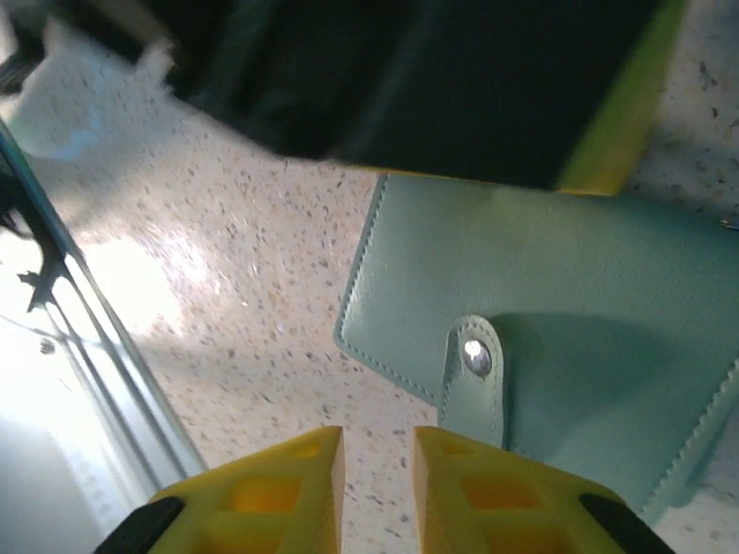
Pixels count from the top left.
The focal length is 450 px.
(1) Find the depth of the card holder at x=577, y=287.
A. 123 millimetres
B. 210 millimetres
Solution: A.
(2) If I'm looking through this camera, how far away is the spot at x=718, y=104?
A. 28 millimetres
B. 55 millimetres
C. 109 millimetres
Solution: C.
(3) Distance of the spot at x=286, y=133 from the lens?
A. 37 millimetres
B. 68 millimetres
Solution: B.
(4) How distant is the spot at x=718, y=104 from the card holder at x=577, y=287?
A. 110 millimetres
B. 55 millimetres
Solution: B.
